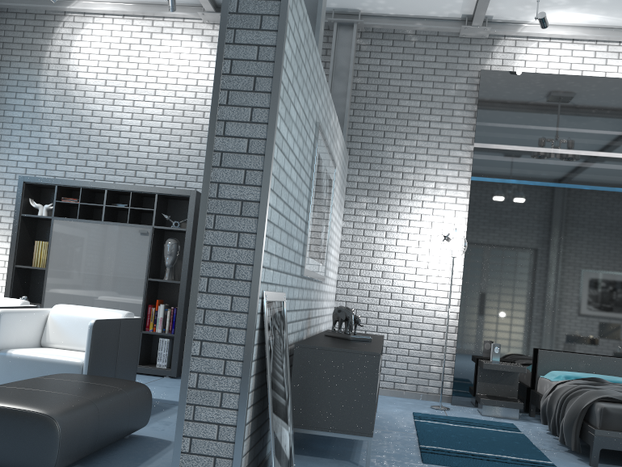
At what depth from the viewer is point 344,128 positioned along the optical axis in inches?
296

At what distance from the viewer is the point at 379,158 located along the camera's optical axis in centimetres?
774

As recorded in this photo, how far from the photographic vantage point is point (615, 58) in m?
7.57

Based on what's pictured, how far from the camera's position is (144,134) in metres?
8.06

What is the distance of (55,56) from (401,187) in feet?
13.9

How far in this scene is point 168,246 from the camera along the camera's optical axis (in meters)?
7.39

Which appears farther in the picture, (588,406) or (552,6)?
(552,6)

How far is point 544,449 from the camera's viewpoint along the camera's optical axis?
5.33 meters

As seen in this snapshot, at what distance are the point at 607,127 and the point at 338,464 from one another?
16.1ft

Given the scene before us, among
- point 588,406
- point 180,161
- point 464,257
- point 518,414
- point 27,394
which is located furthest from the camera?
point 180,161

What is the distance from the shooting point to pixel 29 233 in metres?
7.72

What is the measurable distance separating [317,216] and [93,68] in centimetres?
433

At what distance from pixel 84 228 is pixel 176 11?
2585 millimetres

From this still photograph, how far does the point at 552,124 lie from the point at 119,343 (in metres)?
4.85

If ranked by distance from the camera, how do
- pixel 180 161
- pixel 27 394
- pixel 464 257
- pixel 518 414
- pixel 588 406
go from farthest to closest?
pixel 180 161, pixel 464 257, pixel 518 414, pixel 588 406, pixel 27 394

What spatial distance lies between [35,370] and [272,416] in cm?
239

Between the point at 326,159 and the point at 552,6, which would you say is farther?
the point at 552,6

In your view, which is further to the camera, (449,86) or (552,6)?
(449,86)

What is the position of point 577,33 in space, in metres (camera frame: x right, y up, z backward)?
(2.72, 2.04, -7.39)

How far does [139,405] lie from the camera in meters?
4.20

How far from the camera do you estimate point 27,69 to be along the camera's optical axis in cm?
830

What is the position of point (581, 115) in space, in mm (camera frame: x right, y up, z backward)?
(2773, 1212, -7406)

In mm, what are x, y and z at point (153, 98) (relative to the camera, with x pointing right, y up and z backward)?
(-1775, 1518, -8092)
